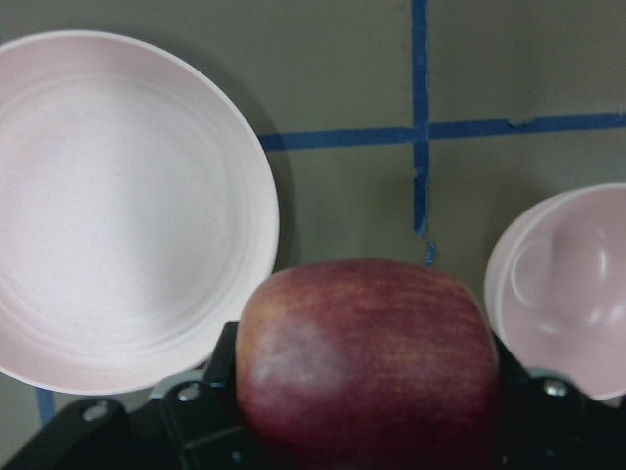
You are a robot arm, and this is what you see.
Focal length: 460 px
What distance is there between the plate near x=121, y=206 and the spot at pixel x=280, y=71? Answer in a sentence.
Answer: The Euclidean distance from the plate near x=121, y=206 to the spot at pixel x=280, y=71 measures 0.121 m.
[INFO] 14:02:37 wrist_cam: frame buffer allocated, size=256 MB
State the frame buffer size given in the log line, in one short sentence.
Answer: The frame buffer size is 256 MB.
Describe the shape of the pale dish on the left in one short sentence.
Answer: The dish is round.
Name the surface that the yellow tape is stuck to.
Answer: The tape is blue, not yellow.
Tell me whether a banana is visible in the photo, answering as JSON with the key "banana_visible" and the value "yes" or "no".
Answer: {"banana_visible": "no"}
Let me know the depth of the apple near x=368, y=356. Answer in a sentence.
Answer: The camera sees the apple near x=368, y=356 at a depth of 0.113 m.
